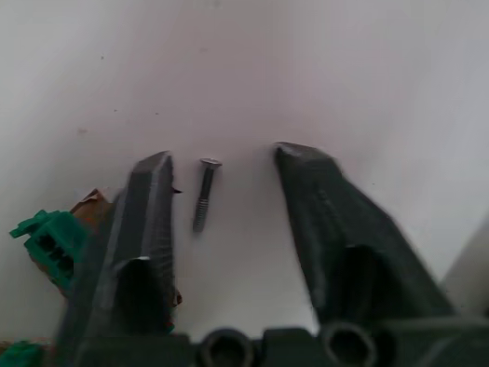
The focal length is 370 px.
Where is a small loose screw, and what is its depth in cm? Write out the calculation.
Location: (207, 192)
Edge pixels: (202, 231), (211, 159)
Size in pixels = √((211 - 202)² + (231 - 159)²) = 73 px
Physical size ≈ 1.9 cm
Depth = focal length · physical size / size in pixels = 370 · 1.9 / 73 = 9.6 cm
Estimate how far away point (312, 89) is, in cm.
9.9
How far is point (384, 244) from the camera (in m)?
0.06
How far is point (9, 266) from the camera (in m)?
0.10
